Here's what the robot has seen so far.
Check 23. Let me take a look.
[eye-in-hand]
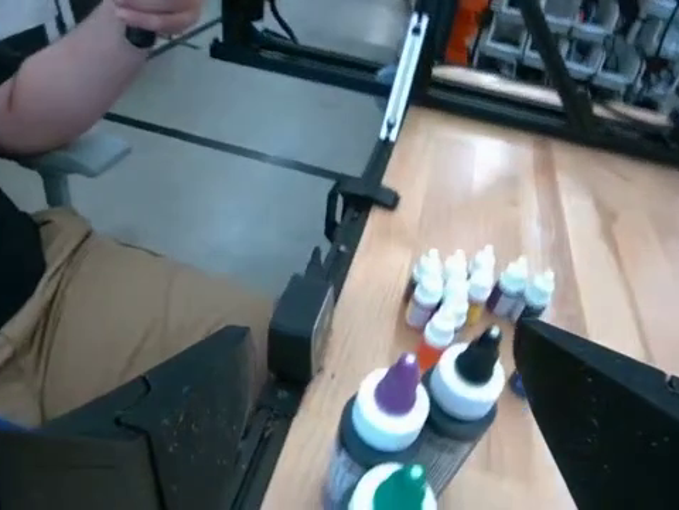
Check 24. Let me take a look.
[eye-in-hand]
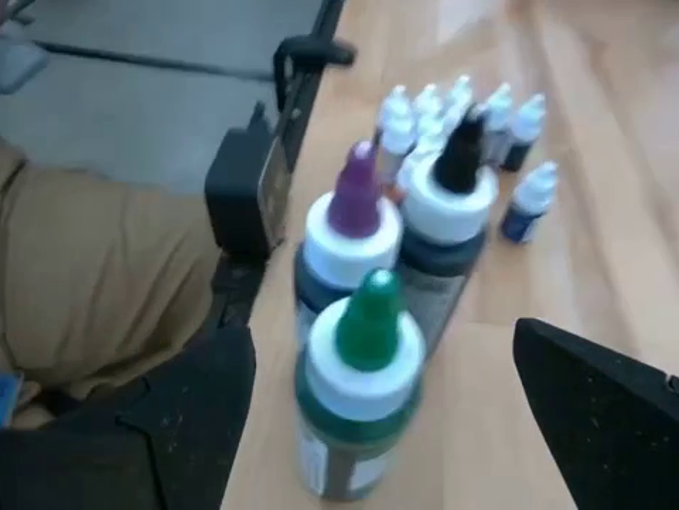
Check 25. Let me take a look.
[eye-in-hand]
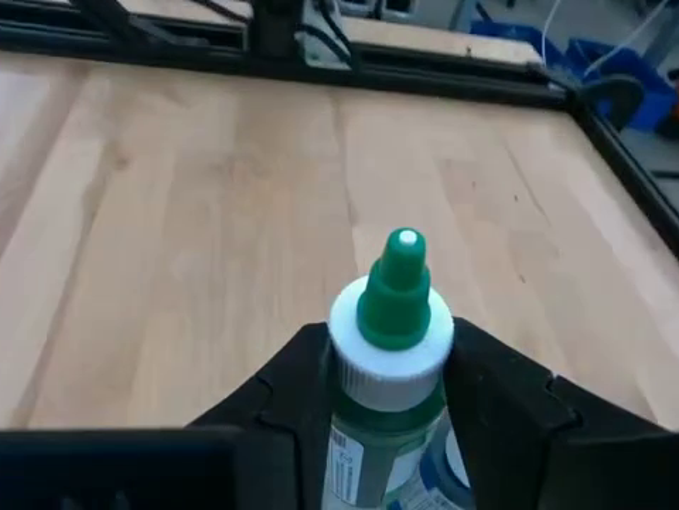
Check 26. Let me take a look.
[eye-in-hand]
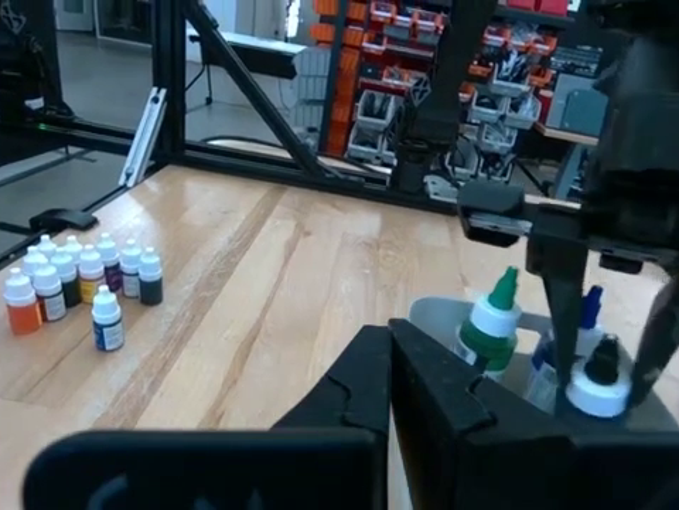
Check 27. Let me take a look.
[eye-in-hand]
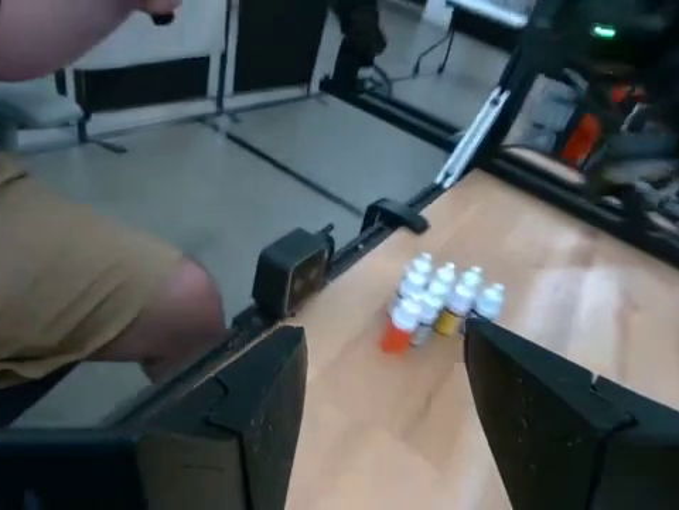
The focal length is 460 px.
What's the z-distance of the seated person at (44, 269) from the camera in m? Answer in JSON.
{"answer_m": 0.369}
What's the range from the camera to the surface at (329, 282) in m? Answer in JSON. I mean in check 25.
{"answer_m": 0.326}
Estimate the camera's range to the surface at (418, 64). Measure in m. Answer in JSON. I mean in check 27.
{"answer_m": 3.922}
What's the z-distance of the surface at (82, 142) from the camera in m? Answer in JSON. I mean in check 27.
{"answer_m": 1.942}
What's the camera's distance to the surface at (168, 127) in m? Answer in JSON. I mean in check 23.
{"answer_m": 2.044}
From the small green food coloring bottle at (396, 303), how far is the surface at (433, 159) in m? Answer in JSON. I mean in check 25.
{"answer_m": 0.380}
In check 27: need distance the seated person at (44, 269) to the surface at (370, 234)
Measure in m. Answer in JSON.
{"answer_m": 0.279}
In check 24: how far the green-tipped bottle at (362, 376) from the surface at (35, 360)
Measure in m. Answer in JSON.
{"answer_m": 0.511}
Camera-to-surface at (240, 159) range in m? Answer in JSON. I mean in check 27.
{"answer_m": 2.178}
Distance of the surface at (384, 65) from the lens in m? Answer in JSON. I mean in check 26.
{"answer_m": 2.217}
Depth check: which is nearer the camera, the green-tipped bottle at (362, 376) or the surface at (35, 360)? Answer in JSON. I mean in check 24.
{"answer": "green-tipped bottle at (362, 376)"}
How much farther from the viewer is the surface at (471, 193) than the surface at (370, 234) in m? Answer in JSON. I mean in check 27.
{"answer_m": 0.131}
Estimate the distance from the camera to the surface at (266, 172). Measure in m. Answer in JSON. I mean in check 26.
{"answer_m": 0.680}
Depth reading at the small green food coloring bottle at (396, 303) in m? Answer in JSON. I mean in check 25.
{"answer_m": 0.086}
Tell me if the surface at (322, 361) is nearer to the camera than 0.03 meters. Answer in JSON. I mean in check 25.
{"answer": false}
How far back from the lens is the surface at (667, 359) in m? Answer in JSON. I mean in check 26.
{"answer_m": 0.222}
